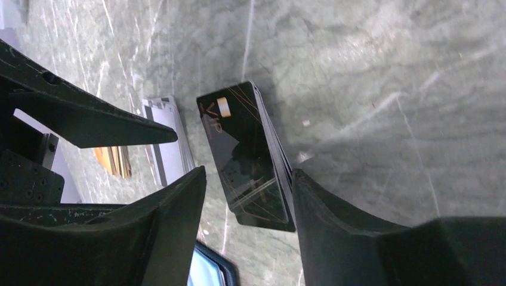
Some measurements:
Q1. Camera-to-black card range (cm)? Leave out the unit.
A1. 16.1

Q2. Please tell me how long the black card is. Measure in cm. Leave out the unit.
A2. 9.2

